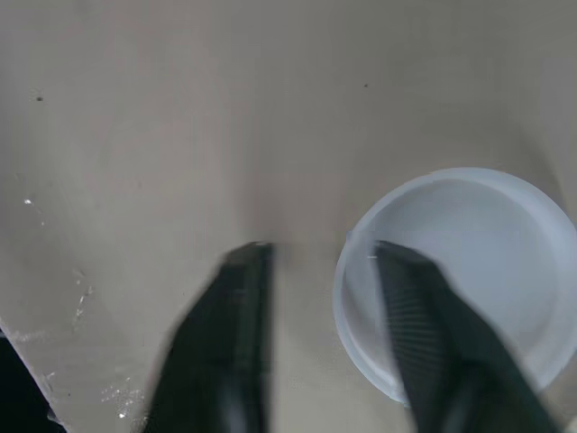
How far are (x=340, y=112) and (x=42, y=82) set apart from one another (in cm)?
7.9

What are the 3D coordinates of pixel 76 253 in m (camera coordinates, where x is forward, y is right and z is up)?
(0.101, -0.062, -0.011)

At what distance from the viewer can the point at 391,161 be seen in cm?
9.7

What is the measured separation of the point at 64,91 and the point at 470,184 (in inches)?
4.29

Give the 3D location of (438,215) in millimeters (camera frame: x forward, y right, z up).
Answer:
(92, 38, 0)

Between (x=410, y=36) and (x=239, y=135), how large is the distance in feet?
0.168

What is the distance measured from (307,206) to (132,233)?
50mm

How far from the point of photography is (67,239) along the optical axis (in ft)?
0.328

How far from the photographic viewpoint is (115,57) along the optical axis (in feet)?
0.296

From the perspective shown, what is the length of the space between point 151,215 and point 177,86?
1.41 inches

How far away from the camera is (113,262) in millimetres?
102

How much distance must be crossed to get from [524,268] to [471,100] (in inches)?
1.89

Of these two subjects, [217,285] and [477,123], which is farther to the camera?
[477,123]

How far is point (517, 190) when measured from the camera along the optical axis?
0.313 ft

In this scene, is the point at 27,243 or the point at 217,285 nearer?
the point at 217,285

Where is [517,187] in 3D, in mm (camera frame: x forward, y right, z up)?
(98, 64, 8)

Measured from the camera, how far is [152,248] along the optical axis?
10.1 centimetres

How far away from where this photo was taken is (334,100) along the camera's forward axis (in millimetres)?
94

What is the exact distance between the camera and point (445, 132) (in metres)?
0.096

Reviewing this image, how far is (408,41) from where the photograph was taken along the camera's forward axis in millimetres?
90
